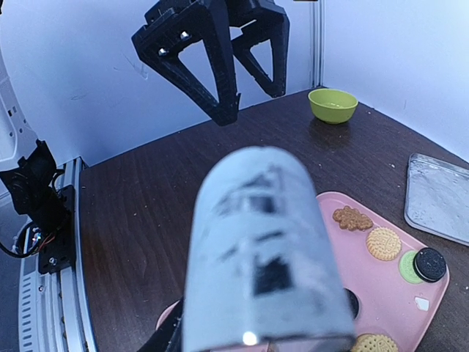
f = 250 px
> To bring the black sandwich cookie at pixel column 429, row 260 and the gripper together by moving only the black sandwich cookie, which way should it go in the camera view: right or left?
left
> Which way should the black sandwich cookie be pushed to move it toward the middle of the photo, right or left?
left
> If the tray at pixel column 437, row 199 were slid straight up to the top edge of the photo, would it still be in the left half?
no
